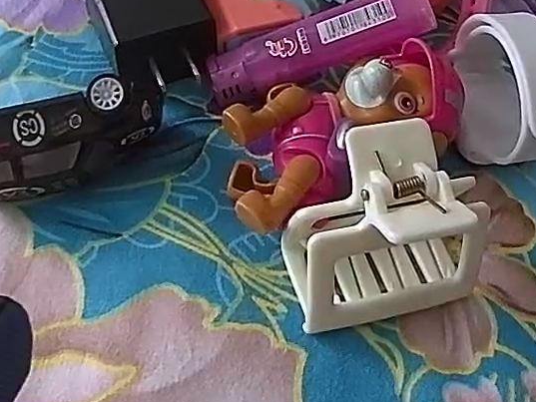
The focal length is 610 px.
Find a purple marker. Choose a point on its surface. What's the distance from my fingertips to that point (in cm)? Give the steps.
Where the fingertips would meet: pixel (281, 281), depth: about 13.1 cm
Purple marker: pixel (361, 28), depth: about 20.0 cm
Ahead = object depth - fingertip depth = 20.0 - 13.1 = 6.9 cm
Right of the fingertips: about 2.6 cm
Down from the fingertips: about -6.6 cm
Distance = sqrt(ahead^2 + right^2 + down^2) = sqrt(6.9^2 + 2.6^2 + (-6.6)^2) = 9.9 cm
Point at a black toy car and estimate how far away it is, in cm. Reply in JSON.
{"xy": [51, 145], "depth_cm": 17.1}
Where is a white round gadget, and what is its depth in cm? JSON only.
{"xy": [511, 51], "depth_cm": 17.7}
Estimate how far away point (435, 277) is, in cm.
16.1
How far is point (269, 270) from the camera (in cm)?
17.2
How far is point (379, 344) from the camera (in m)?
0.158
